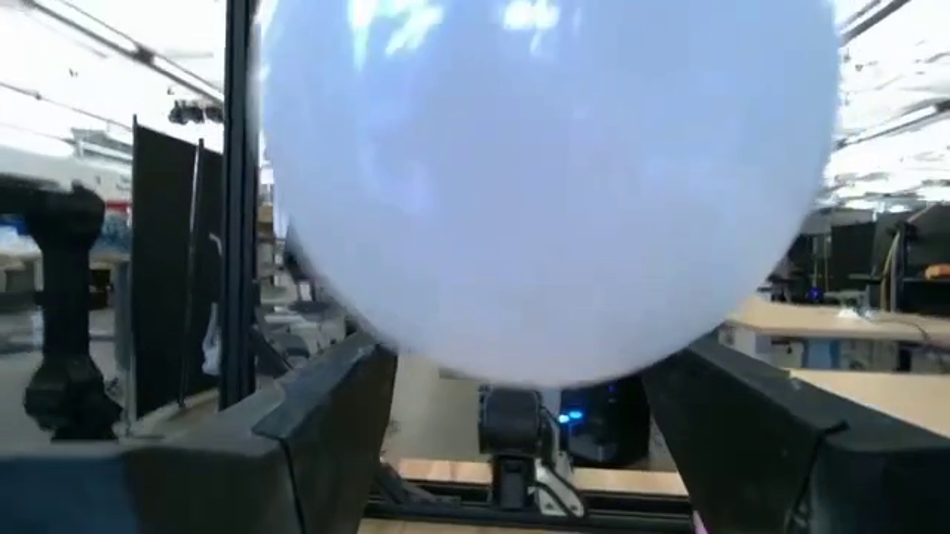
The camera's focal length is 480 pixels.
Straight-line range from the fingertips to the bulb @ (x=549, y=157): 6.0 cm.
